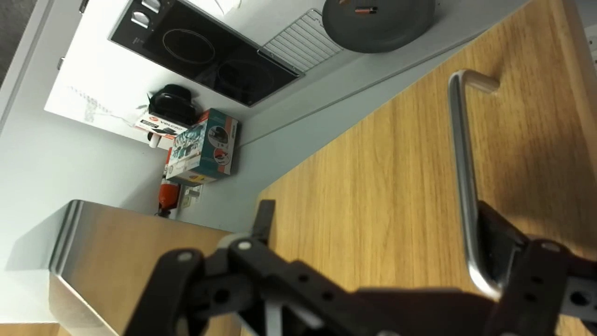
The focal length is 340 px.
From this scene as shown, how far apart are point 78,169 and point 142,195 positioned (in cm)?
28.8

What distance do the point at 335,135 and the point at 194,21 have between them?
0.486 metres

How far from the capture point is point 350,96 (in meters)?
0.993

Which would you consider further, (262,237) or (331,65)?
(331,65)

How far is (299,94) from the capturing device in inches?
46.04

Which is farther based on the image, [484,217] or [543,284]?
[484,217]

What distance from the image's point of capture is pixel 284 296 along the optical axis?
0.289 feet

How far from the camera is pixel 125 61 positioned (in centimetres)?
108.1

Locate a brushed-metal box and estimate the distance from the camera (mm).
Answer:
(139, 252), 420 mm

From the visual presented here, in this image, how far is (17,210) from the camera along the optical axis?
1368mm

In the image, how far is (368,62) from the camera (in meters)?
0.964

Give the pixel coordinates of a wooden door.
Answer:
(363, 186)

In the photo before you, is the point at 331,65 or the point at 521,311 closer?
the point at 521,311

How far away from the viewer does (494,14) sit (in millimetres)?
724

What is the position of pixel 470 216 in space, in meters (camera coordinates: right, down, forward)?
(0.073, 0.021, 0.147)

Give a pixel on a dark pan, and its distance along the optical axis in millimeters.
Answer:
(377, 24), 841 millimeters

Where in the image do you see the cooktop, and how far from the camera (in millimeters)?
(205, 52), 1001 millimeters

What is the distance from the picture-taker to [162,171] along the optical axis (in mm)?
1742

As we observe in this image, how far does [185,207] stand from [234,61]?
853mm

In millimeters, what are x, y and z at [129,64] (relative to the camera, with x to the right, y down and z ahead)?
(-541, -332, 1090)

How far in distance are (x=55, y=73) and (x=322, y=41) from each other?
51.89 inches
